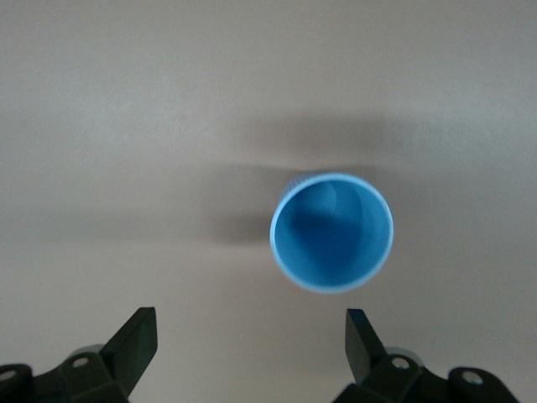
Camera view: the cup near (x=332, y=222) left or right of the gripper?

Right

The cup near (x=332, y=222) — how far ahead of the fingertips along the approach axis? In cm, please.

Around 15.1 cm

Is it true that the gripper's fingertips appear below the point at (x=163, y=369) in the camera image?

No

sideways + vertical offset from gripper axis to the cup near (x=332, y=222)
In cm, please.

Right by 6.9 cm / up by 3.3 cm

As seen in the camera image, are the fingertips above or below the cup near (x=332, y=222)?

Below

